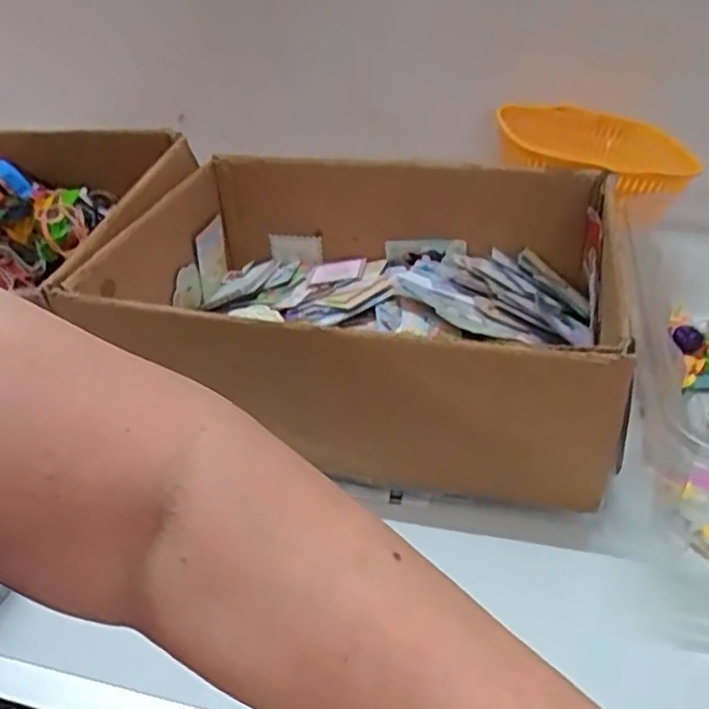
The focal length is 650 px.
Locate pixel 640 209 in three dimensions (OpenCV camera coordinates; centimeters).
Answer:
(27.0, -13.6, 61.8)

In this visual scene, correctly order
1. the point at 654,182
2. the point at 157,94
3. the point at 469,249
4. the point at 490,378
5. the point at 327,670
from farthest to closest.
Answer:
the point at 157,94, the point at 469,249, the point at 654,182, the point at 490,378, the point at 327,670

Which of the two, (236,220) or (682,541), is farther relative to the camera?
(236,220)

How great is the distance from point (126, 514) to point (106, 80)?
88.0 centimetres

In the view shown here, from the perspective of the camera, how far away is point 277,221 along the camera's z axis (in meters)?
0.742

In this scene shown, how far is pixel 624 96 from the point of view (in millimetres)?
676

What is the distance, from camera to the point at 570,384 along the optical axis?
40.3 cm

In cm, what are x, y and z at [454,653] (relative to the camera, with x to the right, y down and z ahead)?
(3.4, 10.2, 21.7)

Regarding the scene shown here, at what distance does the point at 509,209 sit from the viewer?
652 millimetres

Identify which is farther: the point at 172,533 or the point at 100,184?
the point at 100,184

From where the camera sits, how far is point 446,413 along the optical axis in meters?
0.451

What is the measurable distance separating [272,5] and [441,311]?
0.416 metres

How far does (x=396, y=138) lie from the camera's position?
84.7 centimetres

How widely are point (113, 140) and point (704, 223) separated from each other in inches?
27.44

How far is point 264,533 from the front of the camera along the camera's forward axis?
8.96 inches

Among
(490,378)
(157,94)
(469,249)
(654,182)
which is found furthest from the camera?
(157,94)

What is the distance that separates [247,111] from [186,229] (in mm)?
300

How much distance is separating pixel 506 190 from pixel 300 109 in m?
0.316

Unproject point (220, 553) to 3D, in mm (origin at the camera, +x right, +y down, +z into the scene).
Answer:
(-47, 70, 226)

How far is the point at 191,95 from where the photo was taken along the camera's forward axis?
92.2 cm

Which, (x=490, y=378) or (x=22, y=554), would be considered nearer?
(x=22, y=554)

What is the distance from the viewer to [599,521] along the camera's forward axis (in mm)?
467

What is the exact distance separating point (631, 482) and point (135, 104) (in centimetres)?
84.0
